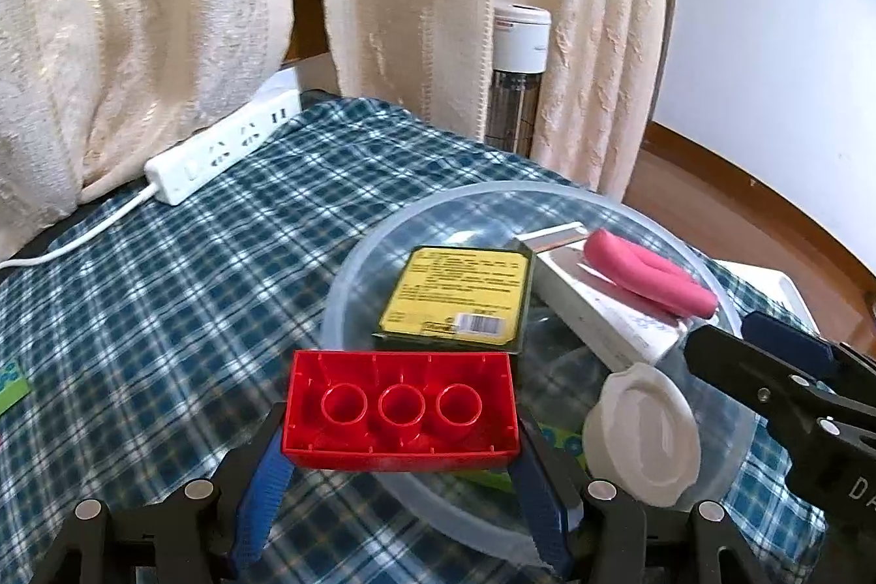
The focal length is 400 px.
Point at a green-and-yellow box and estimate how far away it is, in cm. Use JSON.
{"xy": [456, 297], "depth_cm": 18.0}
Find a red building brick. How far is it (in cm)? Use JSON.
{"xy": [401, 414], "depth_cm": 10.6}
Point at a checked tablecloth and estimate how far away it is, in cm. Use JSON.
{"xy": [150, 280], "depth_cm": 25.3}
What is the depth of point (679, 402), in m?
0.152
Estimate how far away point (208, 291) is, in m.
0.243
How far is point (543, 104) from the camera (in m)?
0.739
